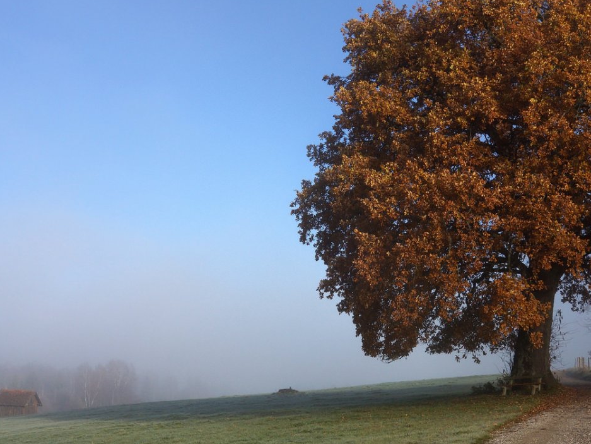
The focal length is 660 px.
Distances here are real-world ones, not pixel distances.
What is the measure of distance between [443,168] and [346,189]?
128 inches

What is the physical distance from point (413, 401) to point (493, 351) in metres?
4.23

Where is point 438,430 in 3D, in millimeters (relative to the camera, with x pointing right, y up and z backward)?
(3911, -5687, -17348)

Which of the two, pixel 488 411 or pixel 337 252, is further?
pixel 337 252

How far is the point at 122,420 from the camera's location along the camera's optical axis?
110 ft

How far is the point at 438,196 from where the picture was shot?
65.9ft

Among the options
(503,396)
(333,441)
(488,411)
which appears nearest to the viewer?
(333,441)

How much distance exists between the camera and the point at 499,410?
2116cm

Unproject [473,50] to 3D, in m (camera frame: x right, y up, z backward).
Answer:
(6.60, 6.24, -24.27)

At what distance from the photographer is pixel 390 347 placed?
24.8m

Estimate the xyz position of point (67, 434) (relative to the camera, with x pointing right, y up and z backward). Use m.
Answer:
(-9.23, -8.70, -27.18)

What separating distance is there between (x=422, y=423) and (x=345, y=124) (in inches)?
487

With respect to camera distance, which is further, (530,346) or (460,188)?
(530,346)

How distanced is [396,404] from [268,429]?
7.78 metres

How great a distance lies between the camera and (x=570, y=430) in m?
15.7

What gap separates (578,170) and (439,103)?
5.35 meters

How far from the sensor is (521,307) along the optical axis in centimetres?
1962

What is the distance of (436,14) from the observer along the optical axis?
79.6 ft

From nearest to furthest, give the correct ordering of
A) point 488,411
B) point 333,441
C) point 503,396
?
point 333,441
point 488,411
point 503,396

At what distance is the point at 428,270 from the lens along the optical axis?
2014cm

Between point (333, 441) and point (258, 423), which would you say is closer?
point (333, 441)

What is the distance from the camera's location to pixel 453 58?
76.7 ft

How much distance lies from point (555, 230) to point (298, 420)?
11.5 m
